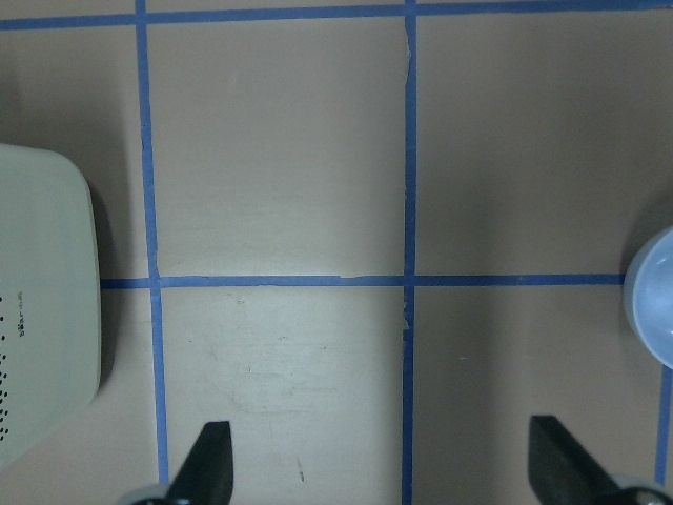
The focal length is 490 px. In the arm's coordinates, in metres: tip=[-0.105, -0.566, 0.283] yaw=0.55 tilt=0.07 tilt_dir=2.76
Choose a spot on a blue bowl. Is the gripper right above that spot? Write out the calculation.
Blue bowl: at (648, 283)
Where the gripper would land: (368, 297)
Gap right in the picture ≈ 0.252 m
Gap up in the picture ≈ 0.009 m
Picture right, in the arm's axes = (cos(yaw), sin(yaw)) = (cos(0.55), sin(0.55)) = (0.853, 0.523)
Picture up, in the arm's axes = (-sin(yaw), cos(yaw)) = (-0.523, 0.853)
Move = gap right · picture right + gap up · picture up = 0.252 · (0.853, 0.523) + 0.009 · (-0.523, 0.853) = (0.210, 0.139) m
Target = tip + move = (-0.105, -0.566) + (0.210, 0.139) = (0.105, -0.427) m
Distance to move = √(0.210² + 0.139²) = 0.252 m
Lined up (within 0.02 m)? 0.252 ≥ 0.02, so no
